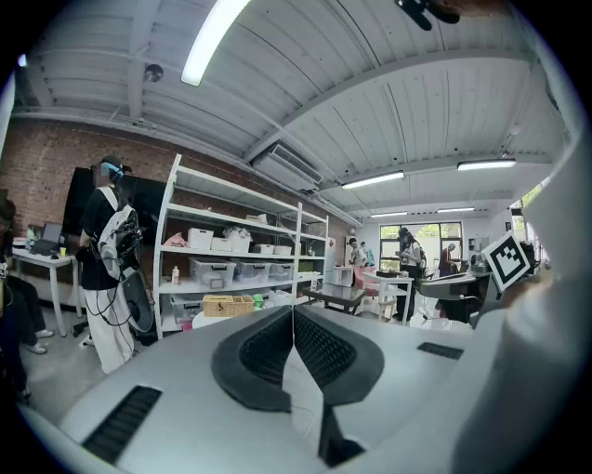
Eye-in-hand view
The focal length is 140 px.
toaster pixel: No toaster in view
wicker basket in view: 1
